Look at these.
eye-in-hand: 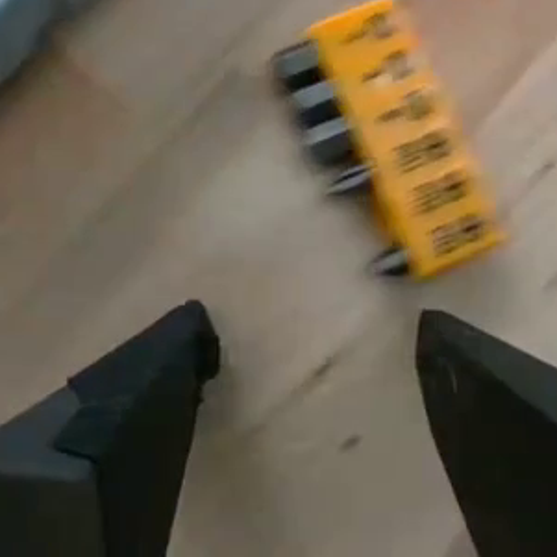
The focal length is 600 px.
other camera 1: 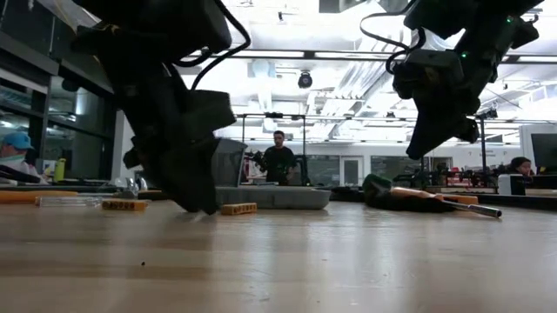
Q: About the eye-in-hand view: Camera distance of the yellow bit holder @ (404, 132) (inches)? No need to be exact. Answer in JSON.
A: {"result_in": 4}
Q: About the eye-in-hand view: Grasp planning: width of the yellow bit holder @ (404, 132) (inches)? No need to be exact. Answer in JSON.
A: {"result_in": 1}
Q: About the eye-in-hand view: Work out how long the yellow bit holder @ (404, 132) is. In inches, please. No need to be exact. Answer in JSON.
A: {"result_in": 2}
